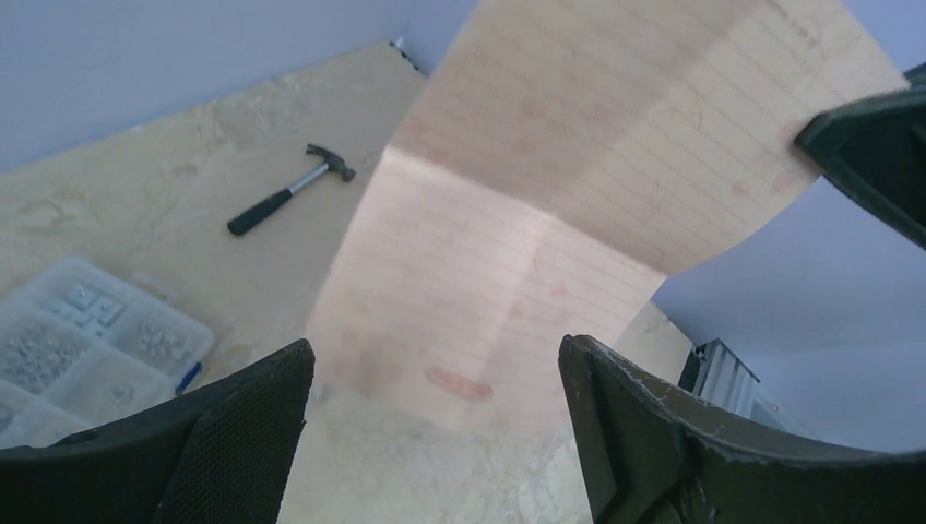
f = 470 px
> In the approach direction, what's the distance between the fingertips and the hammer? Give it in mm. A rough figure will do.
306 mm more.
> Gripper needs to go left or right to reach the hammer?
From what I can see, left.
